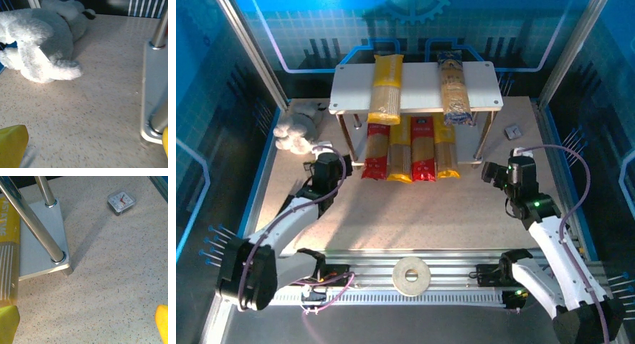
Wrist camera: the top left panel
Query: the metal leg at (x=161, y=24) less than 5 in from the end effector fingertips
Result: No
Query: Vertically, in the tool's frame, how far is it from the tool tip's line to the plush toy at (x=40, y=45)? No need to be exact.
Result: 1 in up in the wrist view.
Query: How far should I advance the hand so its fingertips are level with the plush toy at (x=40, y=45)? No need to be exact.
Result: About 6 in along the axis.
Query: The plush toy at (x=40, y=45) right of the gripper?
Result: No
